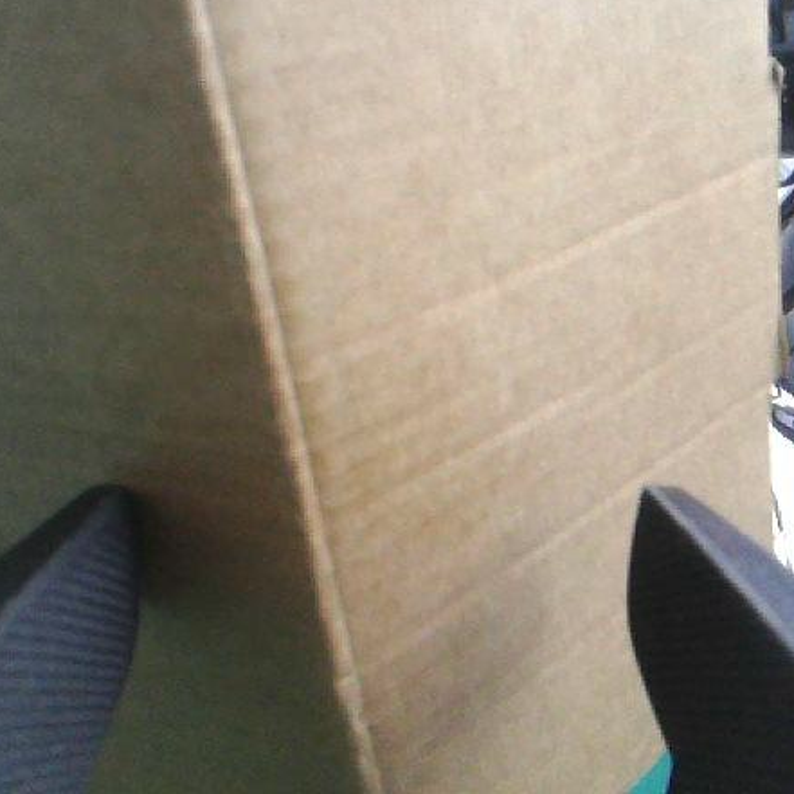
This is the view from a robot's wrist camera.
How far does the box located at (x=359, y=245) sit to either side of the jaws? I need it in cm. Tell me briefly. Roughly 0.5 cm left.
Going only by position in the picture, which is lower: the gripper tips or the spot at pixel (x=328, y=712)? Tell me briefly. In the picture, the spot at pixel (x=328, y=712) appears lower than the gripper tips.
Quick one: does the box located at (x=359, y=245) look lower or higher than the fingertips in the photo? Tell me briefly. The box located at (x=359, y=245) is higher in the photo.
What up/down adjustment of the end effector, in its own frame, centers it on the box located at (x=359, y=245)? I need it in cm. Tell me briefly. Should be 4.2 cm up.
